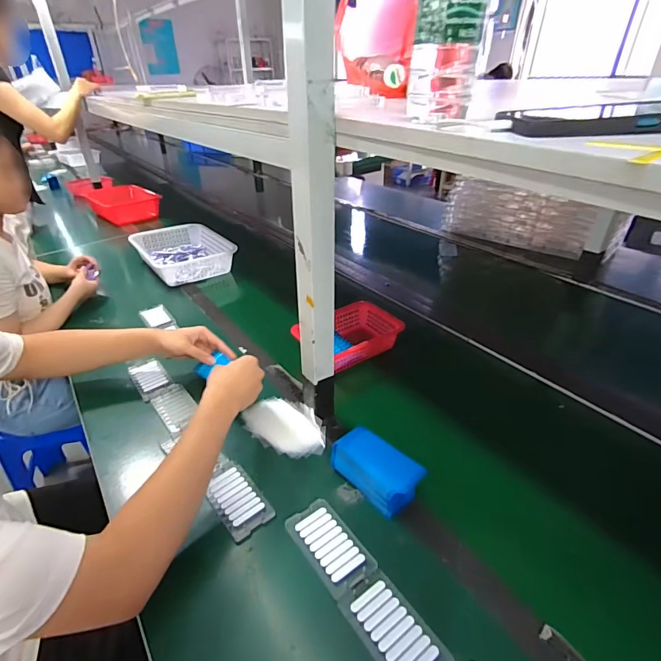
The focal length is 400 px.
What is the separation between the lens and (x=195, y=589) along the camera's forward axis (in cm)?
47.6

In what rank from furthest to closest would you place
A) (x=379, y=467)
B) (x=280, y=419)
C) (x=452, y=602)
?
1. (x=280, y=419)
2. (x=379, y=467)
3. (x=452, y=602)

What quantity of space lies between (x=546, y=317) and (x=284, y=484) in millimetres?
1098

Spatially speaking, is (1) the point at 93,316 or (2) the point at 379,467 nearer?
(2) the point at 379,467

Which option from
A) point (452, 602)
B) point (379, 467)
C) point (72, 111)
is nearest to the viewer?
point (452, 602)

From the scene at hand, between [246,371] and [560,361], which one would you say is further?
[560,361]

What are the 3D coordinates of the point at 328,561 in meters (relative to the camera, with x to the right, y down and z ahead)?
(-0.004, 0.302, 0.502)

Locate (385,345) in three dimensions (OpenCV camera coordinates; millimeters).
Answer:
(122, 37, 907)

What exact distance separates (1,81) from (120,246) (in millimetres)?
685

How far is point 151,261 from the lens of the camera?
127.4 cm

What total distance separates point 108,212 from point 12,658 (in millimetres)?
1678

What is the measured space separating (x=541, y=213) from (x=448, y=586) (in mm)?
1382

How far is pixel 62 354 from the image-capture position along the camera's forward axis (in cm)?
75.0

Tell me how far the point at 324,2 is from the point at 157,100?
79.1cm

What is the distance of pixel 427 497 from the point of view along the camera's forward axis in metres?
0.61

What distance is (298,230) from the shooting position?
21.47 inches

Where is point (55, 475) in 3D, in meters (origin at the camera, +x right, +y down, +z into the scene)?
(-1.074, 0.564, 1.470)

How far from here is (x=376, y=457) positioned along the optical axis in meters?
0.57

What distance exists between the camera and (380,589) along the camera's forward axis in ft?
1.55

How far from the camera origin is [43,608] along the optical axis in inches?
13.96

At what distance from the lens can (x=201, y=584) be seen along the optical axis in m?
0.48

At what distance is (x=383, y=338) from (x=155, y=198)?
55.16 inches

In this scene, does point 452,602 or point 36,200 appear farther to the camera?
point 36,200
